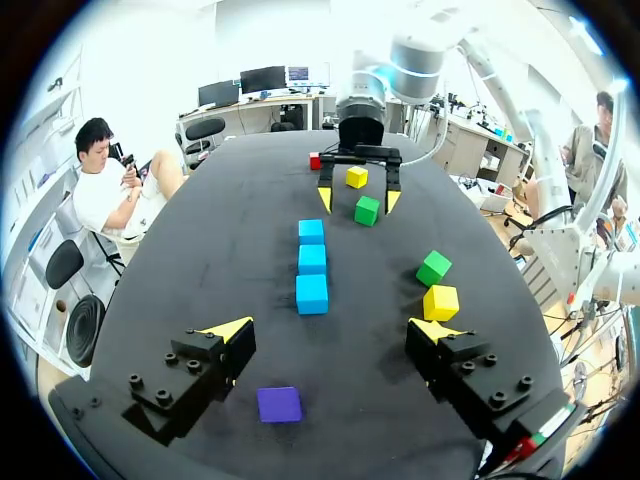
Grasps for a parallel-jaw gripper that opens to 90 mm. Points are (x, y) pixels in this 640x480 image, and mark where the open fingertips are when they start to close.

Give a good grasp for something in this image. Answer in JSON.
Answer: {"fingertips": [[288, 299], [336, 298]]}

